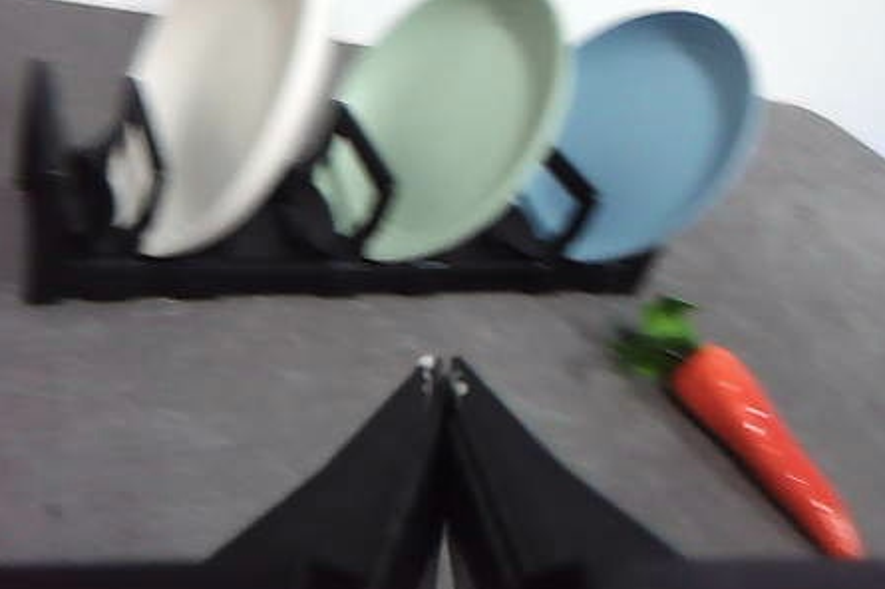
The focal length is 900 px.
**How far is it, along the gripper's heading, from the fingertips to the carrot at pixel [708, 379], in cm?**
34.8 centimetres ahead.

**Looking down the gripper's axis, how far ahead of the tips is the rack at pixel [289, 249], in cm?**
Close to 38.8 centimetres.

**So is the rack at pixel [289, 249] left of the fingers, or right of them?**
It's left for the rack at pixel [289, 249].

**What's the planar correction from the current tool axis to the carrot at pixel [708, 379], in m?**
To center the carrot at pixel [708, 379] on the tool axis, the gripper moves 0.157 metres to the right and 0.210 metres down.

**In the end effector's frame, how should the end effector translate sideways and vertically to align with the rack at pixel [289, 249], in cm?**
The alignment correction needed for the rack at pixel [289, 249] in the end effector's frame is 9.3 centimetres to the left and 14.4 centimetres down.

